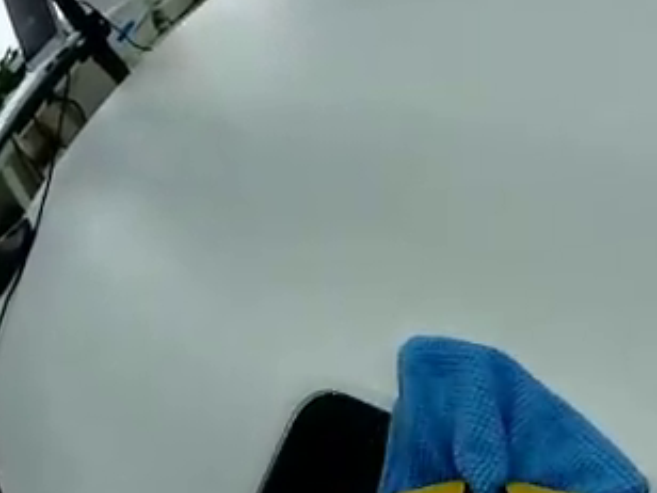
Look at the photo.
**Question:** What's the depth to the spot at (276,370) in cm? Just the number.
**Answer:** 18.4

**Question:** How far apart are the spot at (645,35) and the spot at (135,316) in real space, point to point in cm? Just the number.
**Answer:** 35.0

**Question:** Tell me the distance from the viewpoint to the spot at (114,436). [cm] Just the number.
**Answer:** 21.4

